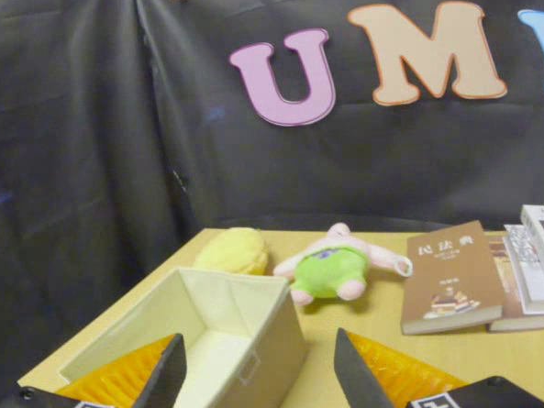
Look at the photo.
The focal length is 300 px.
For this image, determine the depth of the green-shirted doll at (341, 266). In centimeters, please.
46.8

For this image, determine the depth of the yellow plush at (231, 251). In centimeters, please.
61.4

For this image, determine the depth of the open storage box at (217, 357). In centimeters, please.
41.7

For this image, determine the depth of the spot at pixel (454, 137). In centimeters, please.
65.0

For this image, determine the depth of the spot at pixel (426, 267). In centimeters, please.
48.2

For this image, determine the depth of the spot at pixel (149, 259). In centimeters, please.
101.0

